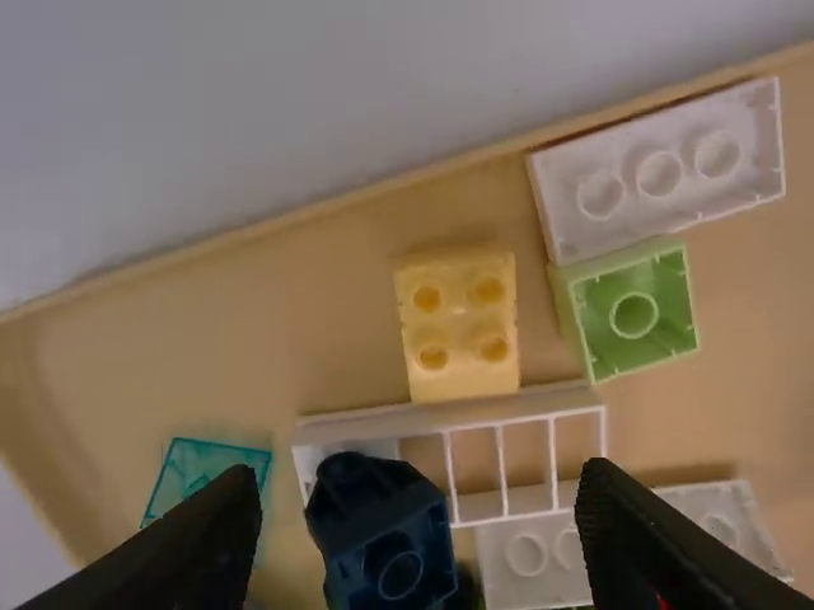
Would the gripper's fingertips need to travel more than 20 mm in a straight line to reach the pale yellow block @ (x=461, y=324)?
Yep.
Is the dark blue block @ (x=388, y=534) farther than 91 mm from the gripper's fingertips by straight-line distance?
Nope.
